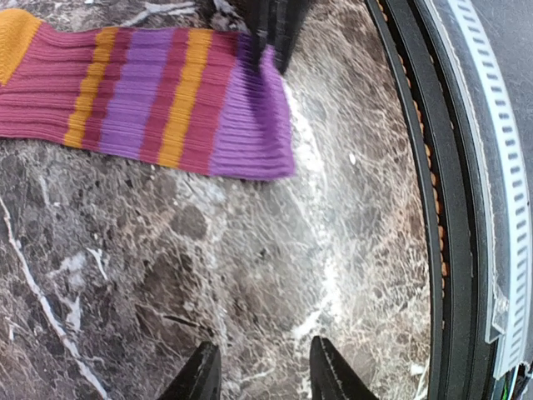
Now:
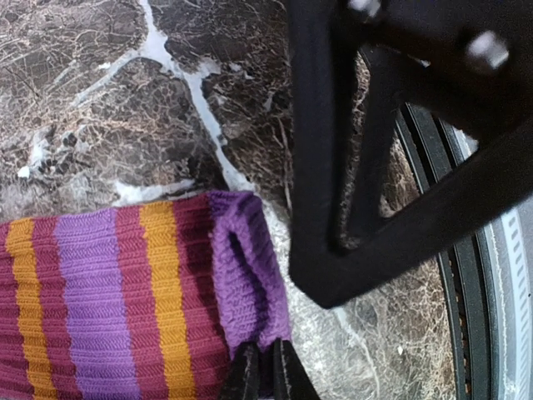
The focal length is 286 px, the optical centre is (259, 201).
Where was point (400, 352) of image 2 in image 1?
[352, 161]
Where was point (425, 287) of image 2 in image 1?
[382, 113]
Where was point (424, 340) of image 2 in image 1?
[382, 164]
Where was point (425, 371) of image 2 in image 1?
[384, 200]
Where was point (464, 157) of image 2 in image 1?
[440, 36]
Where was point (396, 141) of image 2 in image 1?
[361, 4]
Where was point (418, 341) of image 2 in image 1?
[375, 160]
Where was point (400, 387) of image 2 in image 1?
[353, 202]
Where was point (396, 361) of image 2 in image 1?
[348, 168]
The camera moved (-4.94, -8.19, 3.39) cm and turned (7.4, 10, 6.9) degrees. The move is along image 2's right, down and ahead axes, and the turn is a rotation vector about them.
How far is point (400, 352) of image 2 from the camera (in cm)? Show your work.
In image 1: (352, 161)
Lens distortion: too large to triangulate
Depth: about 11.8 cm
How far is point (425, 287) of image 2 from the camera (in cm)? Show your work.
In image 1: (382, 113)
Lens distortion: too large to triangulate
Depth: about 12.9 cm
